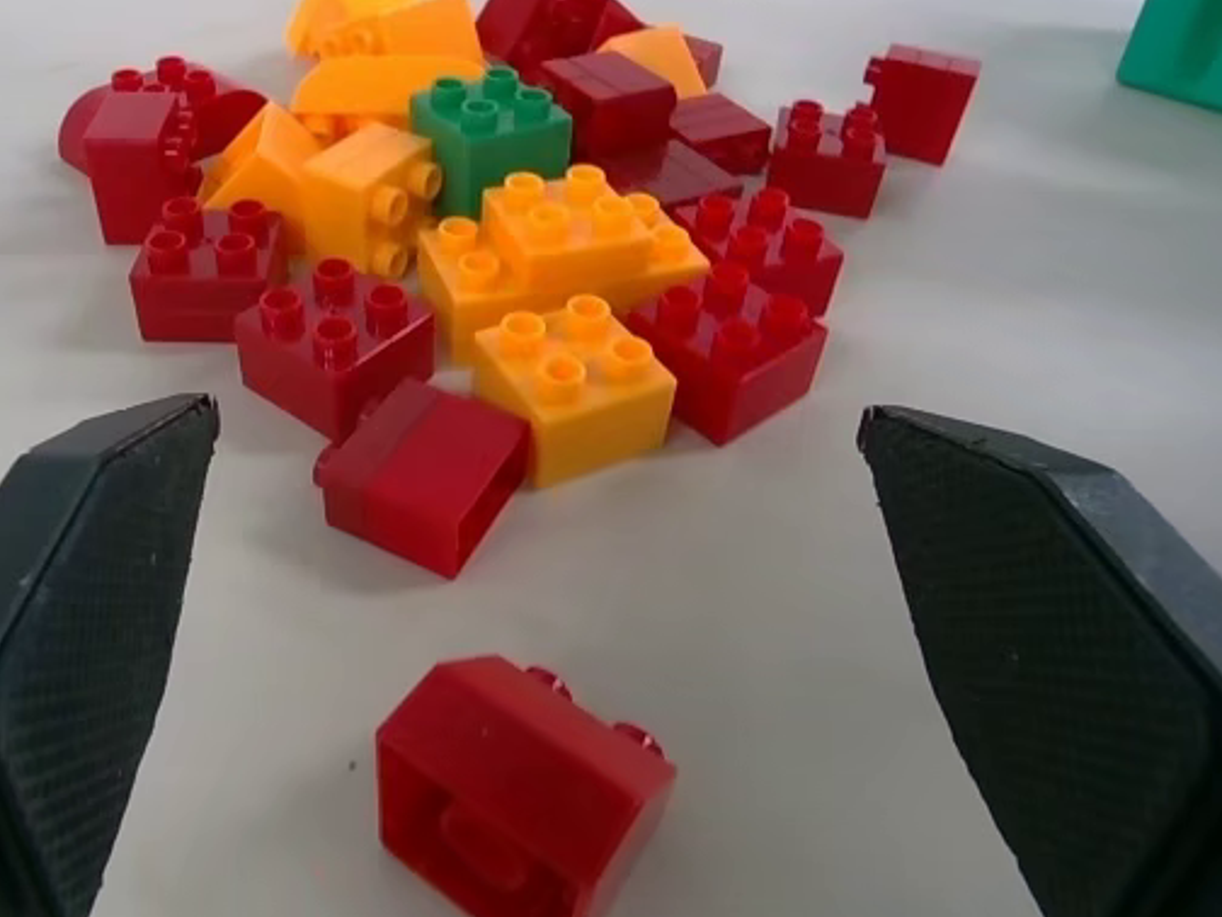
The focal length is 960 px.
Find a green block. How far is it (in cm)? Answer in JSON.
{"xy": [500, 127], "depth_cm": 23.3}
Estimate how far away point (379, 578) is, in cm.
17.0
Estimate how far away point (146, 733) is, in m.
0.081
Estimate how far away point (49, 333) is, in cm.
22.6
